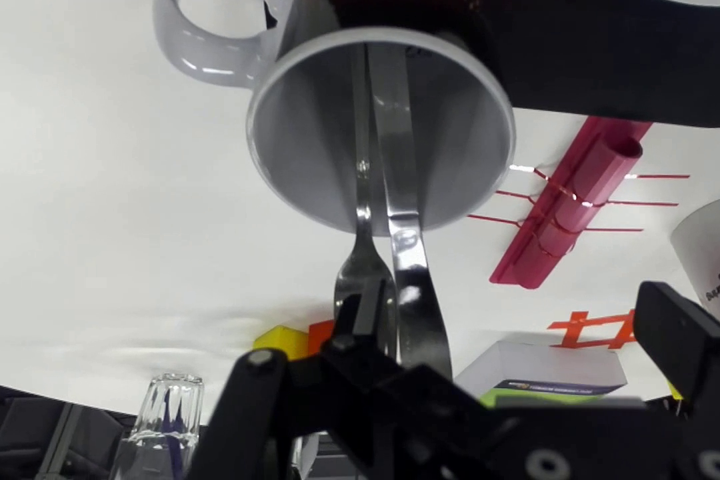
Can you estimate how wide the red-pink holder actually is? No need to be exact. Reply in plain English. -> Something like 4 centimeters.
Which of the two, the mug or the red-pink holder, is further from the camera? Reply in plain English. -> The red-pink holder is further.
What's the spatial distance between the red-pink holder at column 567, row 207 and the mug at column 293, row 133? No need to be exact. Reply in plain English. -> Roughly 21 centimeters.
